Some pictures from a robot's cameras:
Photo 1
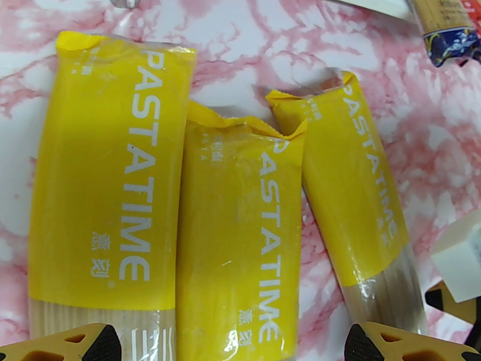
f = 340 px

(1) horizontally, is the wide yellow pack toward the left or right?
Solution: right
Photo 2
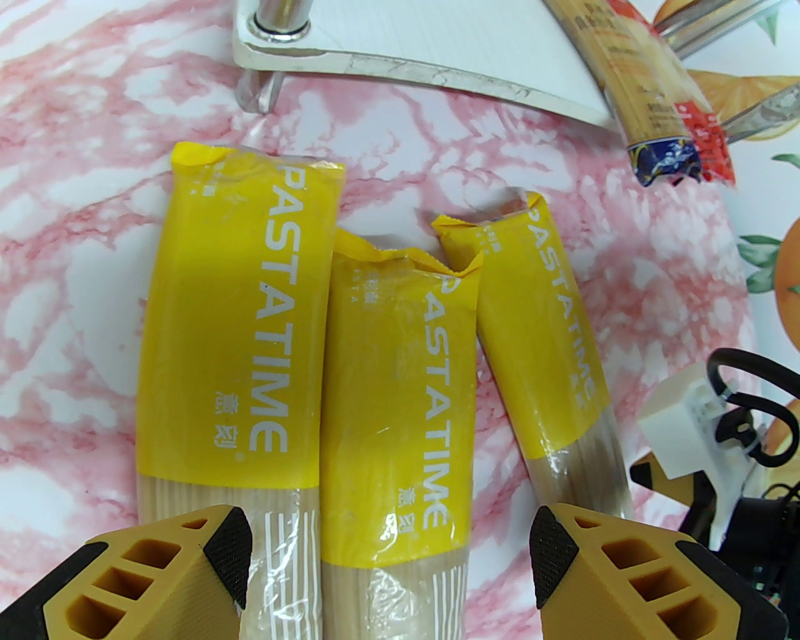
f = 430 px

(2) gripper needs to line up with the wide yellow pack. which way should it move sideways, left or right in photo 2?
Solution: right
